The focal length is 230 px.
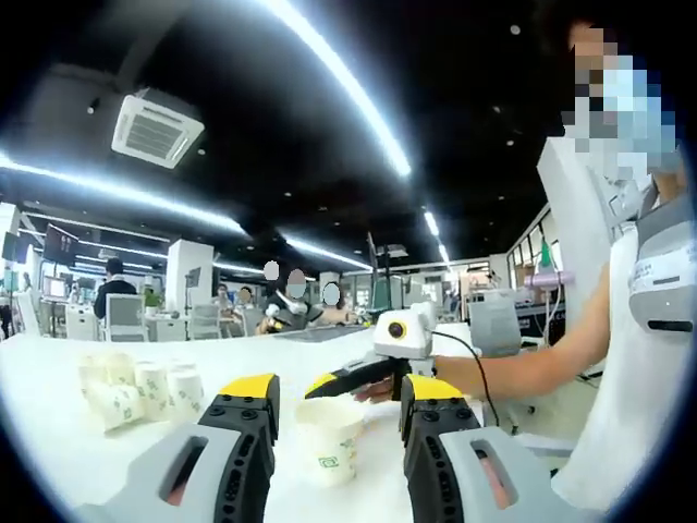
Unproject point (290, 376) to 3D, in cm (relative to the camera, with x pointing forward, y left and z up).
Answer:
(56.3, 14.8, -27.7)

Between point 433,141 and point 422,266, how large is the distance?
3.882m

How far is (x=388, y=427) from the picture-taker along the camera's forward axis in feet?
0.934

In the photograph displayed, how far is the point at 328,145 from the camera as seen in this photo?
2.462m

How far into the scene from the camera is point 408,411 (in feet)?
0.271

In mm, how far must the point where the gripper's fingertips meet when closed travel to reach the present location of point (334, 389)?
154

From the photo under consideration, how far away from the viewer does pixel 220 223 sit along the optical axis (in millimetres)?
4265

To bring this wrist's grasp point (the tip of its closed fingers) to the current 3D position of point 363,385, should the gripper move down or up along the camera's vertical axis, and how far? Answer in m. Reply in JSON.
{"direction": "down", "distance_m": 0.096}

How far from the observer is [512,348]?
4.549 feet

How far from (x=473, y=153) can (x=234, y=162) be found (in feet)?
10.348

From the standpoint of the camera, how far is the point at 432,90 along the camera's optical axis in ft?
5.152

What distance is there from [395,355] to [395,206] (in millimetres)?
3980

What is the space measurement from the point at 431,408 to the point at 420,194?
3.913 metres

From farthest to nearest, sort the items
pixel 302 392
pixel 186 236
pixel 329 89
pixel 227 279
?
1. pixel 227 279
2. pixel 186 236
3. pixel 329 89
4. pixel 302 392

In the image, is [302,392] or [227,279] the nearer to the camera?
[302,392]

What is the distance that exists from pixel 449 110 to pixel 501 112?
632 mm

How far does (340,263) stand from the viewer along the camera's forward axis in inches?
233.04

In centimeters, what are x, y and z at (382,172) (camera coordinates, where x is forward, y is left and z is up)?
(301.1, -52.9, 141.3)

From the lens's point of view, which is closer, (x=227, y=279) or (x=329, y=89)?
(x=329, y=89)

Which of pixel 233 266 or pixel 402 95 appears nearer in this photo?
pixel 402 95

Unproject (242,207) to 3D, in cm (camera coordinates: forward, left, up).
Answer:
(374.3, 185.2, 117.5)

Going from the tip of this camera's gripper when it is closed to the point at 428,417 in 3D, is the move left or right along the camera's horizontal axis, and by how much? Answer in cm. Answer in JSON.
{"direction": "right", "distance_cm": 3.2}

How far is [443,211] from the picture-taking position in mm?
4055

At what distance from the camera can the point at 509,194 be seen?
3.178 meters

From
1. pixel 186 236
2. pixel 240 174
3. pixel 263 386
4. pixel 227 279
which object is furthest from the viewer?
pixel 227 279

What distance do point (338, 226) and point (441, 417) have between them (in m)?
4.775

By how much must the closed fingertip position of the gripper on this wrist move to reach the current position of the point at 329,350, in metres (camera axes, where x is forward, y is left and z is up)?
(0.811, 0.064, -0.275)
